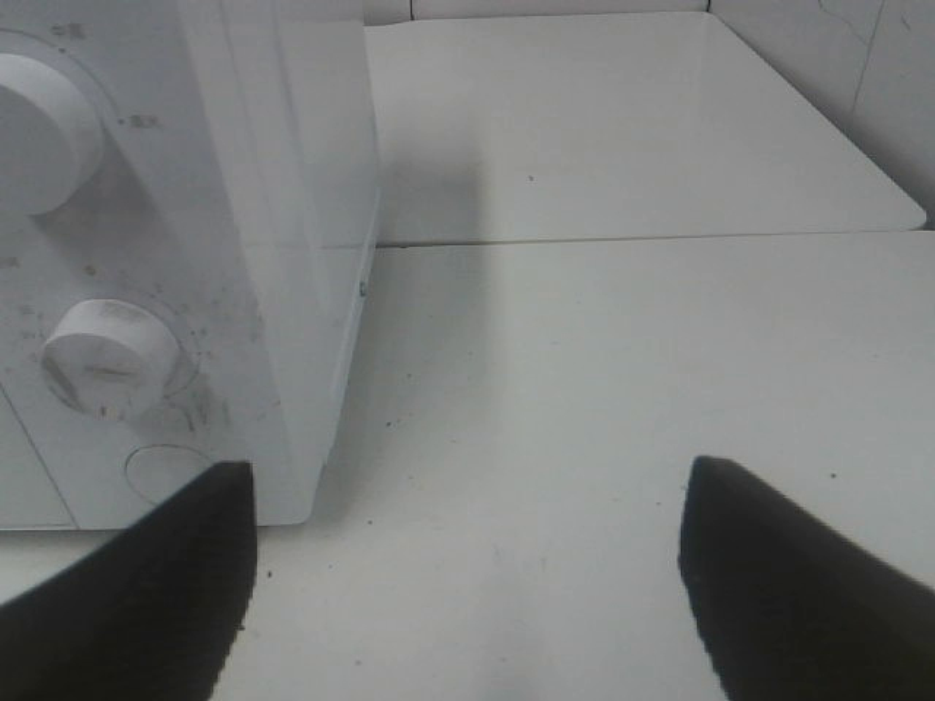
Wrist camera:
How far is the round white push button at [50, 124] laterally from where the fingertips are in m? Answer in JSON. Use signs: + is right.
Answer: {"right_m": -0.101}
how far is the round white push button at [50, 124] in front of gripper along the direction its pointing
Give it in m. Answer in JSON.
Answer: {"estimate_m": 0.087}
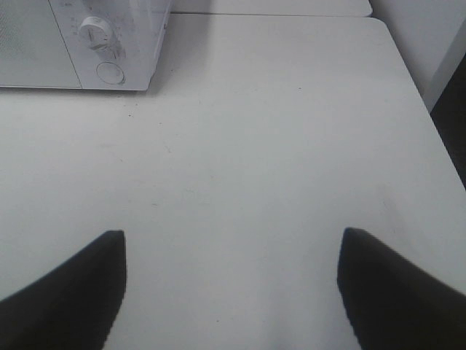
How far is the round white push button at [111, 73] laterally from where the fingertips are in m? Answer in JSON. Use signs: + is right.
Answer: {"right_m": -0.157}
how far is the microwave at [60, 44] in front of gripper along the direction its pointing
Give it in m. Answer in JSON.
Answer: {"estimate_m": 0.391}
